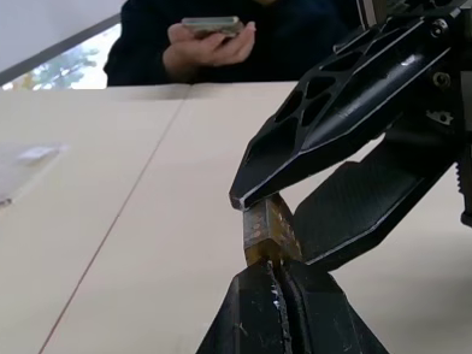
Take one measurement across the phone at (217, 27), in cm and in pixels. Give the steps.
True size ≈ 7.8 cm
Opposite edges: (184, 27), (242, 27)
Apparent size = 242 - 184 = 58 px
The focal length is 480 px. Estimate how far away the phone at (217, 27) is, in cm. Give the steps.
Depth = focal length · true size / apparent size = 480 · 7.8 / 58 = 64.6 cm
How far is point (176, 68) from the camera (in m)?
0.73
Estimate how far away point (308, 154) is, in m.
0.11
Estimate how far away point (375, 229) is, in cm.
12.6
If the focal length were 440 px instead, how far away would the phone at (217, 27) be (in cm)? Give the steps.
Depth = focal length · true size / apparent size = 440 · 7.8 / 58 = 59.2 cm
